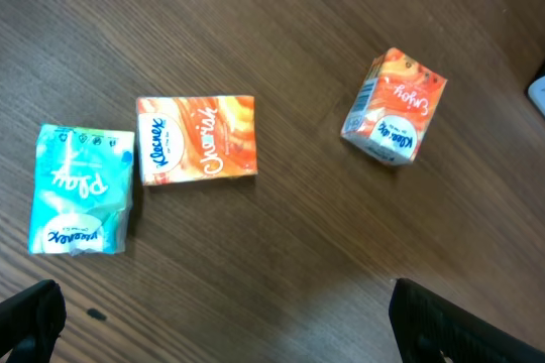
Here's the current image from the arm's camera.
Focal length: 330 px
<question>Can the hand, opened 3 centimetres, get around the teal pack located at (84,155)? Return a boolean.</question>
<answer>false</answer>
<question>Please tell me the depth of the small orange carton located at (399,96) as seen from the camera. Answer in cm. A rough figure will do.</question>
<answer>24 centimetres</answer>
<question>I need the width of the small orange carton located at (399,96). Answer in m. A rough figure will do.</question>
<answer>0.05 metres</answer>
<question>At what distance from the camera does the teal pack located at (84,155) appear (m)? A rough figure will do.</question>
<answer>0.17 metres</answer>
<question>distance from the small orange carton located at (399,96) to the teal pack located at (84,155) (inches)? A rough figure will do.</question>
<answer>9 inches</answer>
